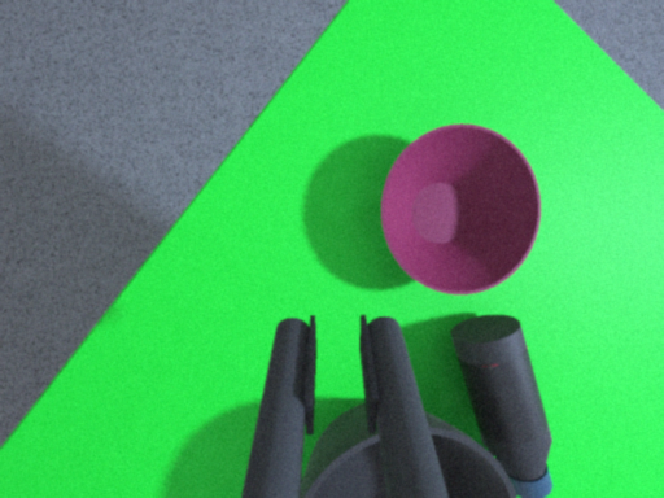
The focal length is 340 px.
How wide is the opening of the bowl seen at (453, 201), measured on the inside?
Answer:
10.1 cm
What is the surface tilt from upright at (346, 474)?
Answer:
90°
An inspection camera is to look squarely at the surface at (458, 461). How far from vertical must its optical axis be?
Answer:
74°
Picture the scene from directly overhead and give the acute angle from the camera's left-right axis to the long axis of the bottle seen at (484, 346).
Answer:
72°
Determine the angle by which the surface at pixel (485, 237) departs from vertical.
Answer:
45°
